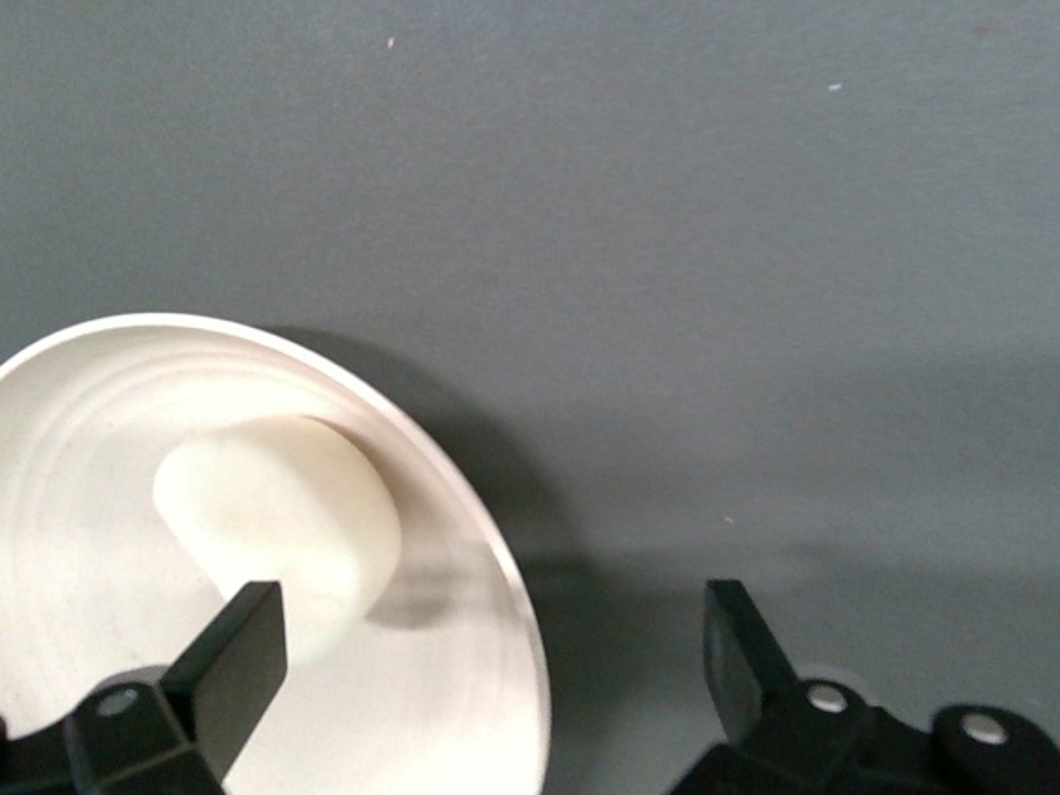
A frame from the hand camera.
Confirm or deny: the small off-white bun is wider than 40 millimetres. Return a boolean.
True
